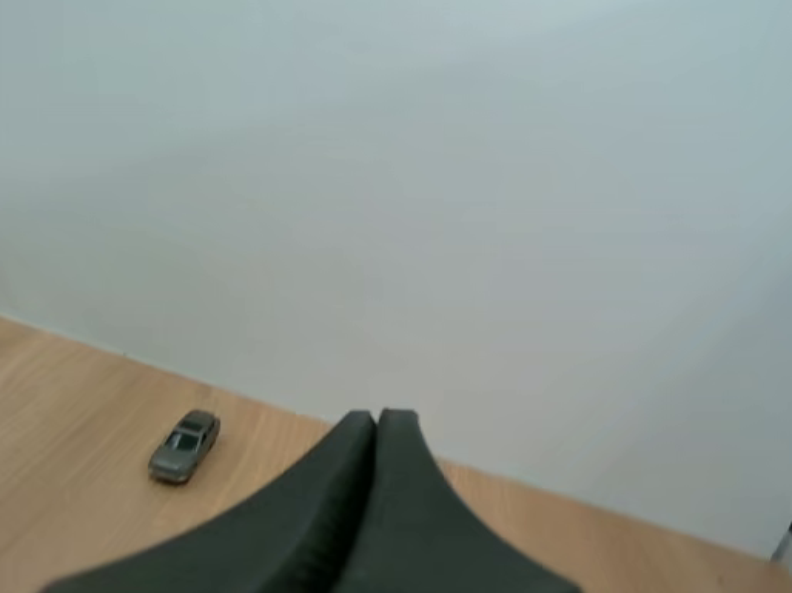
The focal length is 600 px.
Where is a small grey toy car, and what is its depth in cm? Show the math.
Pixel: (174, 459)
Opposite edges: (160, 480), (210, 413)
Size in pixels = sqrt((210 - 160)^2 + (480 - 413)^2) = 84 px
Actual size: about 5.6 cm
Depth = focal length * actual size / size in pixels = 600 * 5.6 / 84 = 40.0 cm
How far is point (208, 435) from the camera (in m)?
0.400
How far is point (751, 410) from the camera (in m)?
0.515
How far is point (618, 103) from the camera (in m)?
0.439
